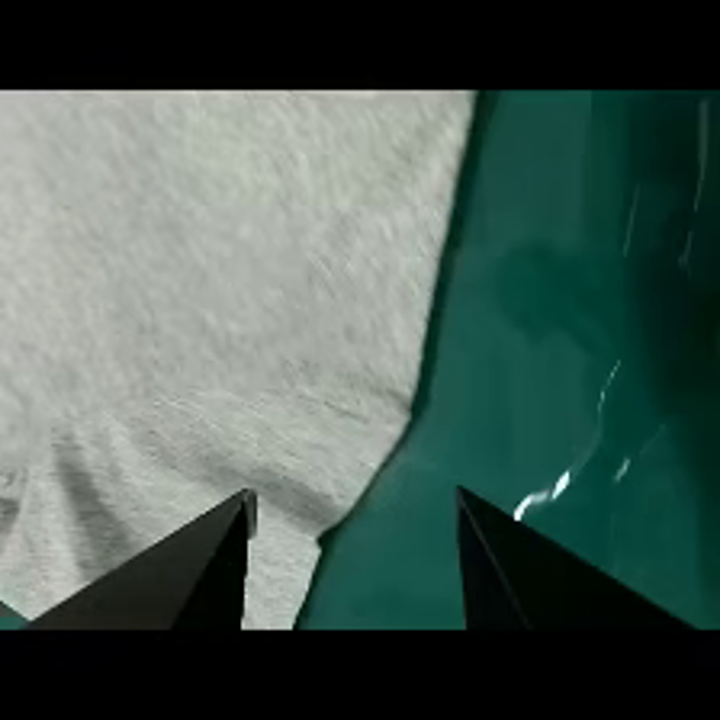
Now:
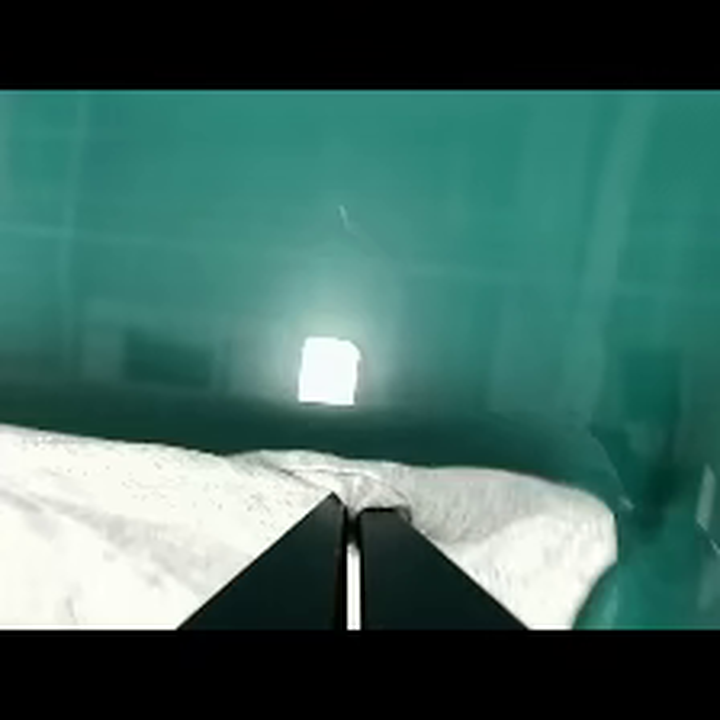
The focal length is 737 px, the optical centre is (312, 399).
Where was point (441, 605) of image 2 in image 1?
on the gripper
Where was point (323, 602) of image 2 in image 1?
on the gripper
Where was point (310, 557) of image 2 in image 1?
on the gripper
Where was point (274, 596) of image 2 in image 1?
on the gripper
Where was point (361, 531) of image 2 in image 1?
on the gripper
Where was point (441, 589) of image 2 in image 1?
on the gripper
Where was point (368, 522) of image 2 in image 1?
on the gripper
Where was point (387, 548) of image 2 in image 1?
on the gripper
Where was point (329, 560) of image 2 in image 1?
on the gripper
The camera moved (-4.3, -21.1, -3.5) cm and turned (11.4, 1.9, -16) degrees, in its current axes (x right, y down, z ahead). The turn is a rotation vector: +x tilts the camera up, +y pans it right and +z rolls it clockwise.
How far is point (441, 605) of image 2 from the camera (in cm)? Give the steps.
Same point in image 1: it moves with the camera, so can't triangulate
Depth by eye ≈ 11.1 cm
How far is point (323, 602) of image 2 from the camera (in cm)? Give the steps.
Same point in image 1: it moves with the camera, so can't triangulate
Depth by eye ≈ 11.5 cm
